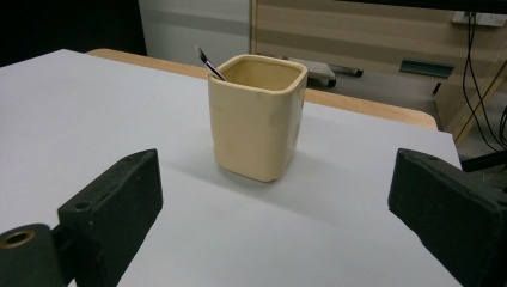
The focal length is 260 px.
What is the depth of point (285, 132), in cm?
23.9
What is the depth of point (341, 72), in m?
2.116
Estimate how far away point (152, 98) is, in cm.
43.1
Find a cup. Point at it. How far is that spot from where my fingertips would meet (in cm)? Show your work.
Where the fingertips would meet: at (273, 158), depth: about 11.2 cm
Cup: at (256, 101), depth: about 21.8 cm
Forward = object depth - fingertip depth = 21.8 - 11.2 = 10.6 cm
Right of the fingertips: about -0.6 cm
Down from the fingertips: about -4.2 cm
Straight-line distance = sqrt(forward^2 + right^2 + down^2) = sqrt(10.6^2 + (-0.6)^2 + (-4.2)^2) = 11.4 cm
